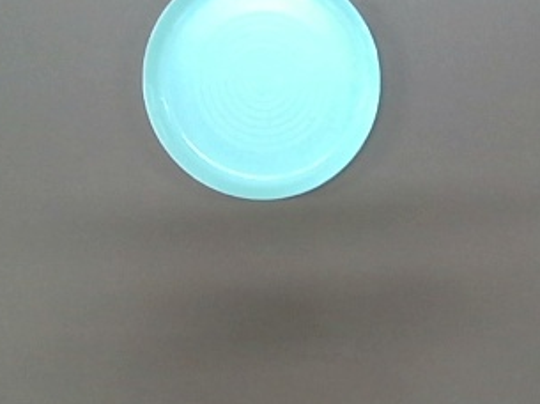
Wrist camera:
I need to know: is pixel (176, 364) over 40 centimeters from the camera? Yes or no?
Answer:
yes
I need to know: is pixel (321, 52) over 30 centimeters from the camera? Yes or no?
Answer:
yes
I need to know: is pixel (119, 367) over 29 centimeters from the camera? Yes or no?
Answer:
yes
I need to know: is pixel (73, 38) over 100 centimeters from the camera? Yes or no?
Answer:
no
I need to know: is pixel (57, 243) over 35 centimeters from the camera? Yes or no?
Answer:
yes
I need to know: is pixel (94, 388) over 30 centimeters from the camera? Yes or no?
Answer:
yes
